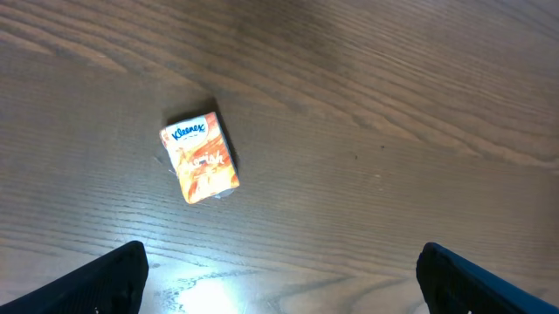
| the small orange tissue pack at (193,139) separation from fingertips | 0.186 m. |
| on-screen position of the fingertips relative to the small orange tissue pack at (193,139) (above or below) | Below. |
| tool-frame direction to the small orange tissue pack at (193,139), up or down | Down. |
